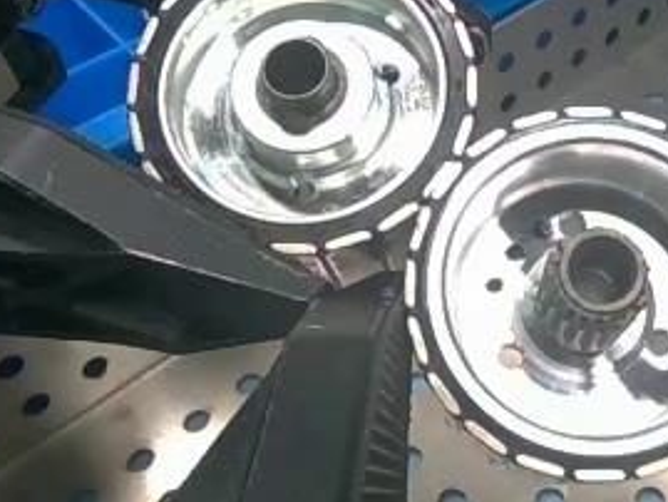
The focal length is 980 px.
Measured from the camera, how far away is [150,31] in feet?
0.390

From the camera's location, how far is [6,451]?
10.04 inches

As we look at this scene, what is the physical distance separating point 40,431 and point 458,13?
179mm

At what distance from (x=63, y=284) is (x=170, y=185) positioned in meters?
0.015

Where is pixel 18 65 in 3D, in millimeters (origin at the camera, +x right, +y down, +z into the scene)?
(-49, -30, 162)

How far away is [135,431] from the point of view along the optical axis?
258 mm

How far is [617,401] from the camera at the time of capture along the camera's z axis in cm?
9.1

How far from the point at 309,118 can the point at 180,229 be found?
0.071ft

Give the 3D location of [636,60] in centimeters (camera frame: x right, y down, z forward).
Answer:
(10.5, -6.6, 32.8)

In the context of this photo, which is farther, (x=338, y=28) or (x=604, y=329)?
(x=338, y=28)

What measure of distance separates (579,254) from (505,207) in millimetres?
11

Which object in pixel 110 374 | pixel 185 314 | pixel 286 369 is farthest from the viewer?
pixel 110 374

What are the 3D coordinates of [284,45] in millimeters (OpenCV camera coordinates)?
(-6, -24, 117)

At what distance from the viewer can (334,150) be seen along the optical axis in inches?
4.46

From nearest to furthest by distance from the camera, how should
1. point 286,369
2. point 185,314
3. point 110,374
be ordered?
point 286,369
point 185,314
point 110,374

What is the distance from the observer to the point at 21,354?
0.243 meters

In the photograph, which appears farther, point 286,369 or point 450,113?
point 450,113

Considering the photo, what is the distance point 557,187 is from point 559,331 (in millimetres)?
15

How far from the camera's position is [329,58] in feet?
0.378

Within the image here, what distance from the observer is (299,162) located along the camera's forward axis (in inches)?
4.47

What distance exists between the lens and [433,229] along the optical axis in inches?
3.87
